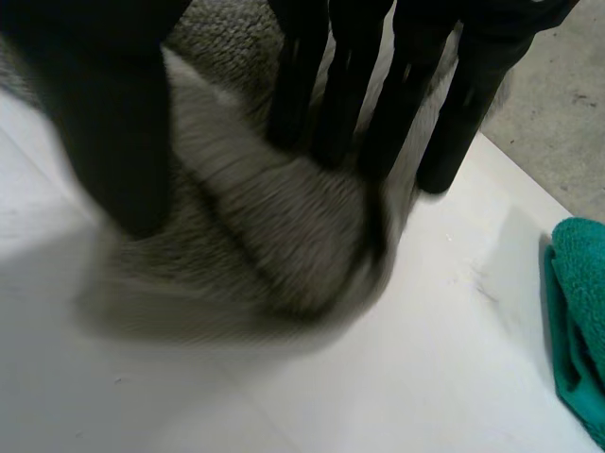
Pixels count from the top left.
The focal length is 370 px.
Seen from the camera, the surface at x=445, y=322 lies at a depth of 18 cm.
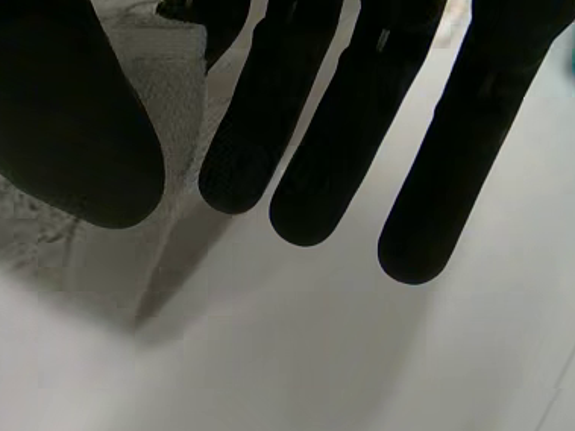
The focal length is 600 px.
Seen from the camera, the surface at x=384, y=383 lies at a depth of 20 cm.
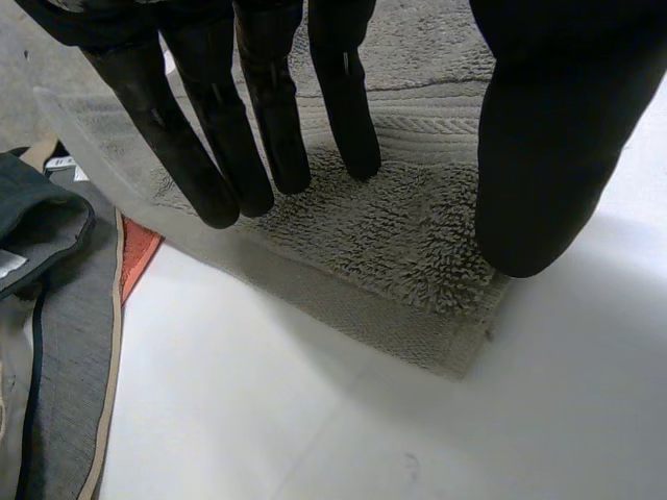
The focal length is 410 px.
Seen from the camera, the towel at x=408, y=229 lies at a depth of 14 cm.
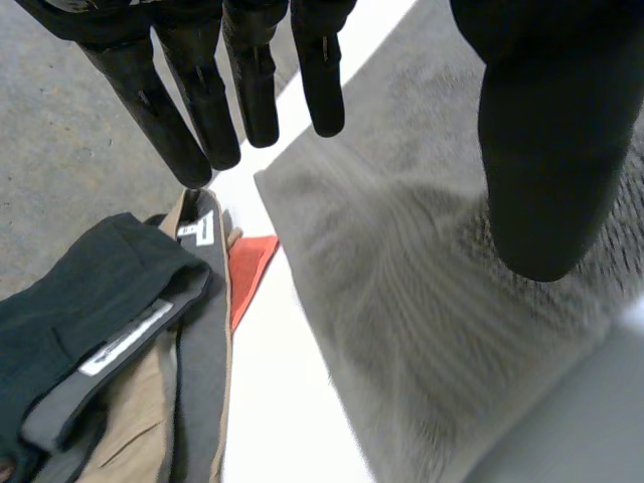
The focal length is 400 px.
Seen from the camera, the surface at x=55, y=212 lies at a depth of 57 cm.
